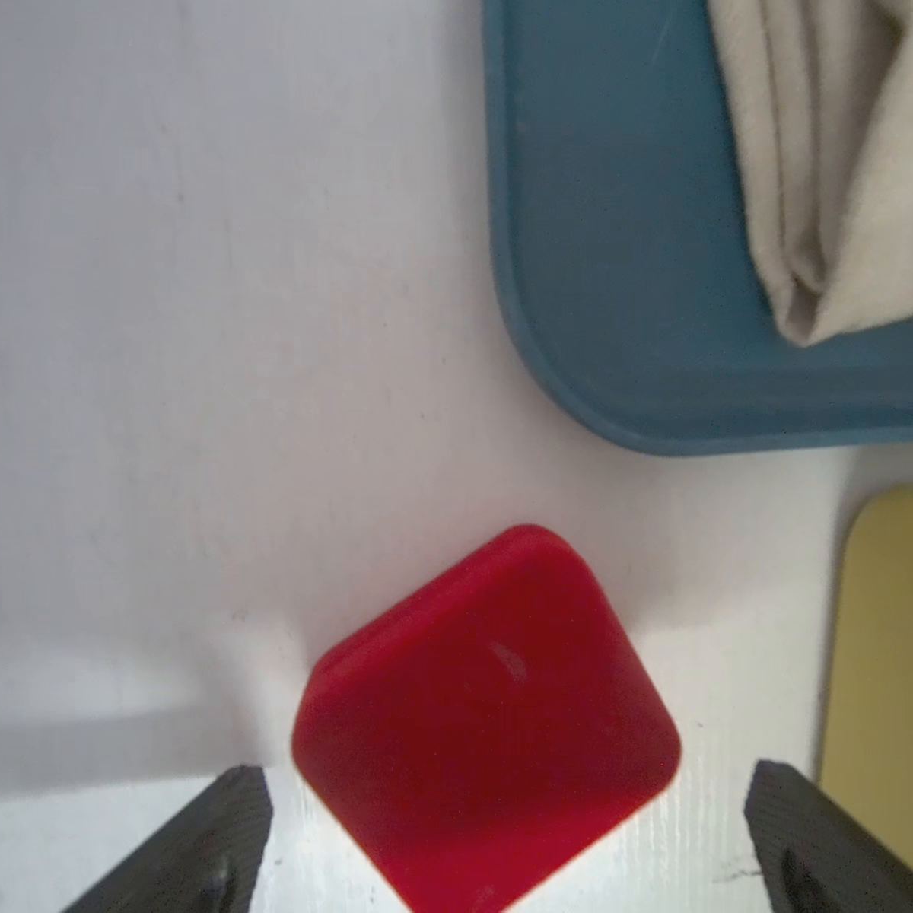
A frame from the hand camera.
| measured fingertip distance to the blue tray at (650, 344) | 0.085 metres. |
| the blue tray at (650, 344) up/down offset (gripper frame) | 0.065 metres up. |
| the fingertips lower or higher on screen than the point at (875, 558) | Lower. |
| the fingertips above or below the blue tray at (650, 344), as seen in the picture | Below. |
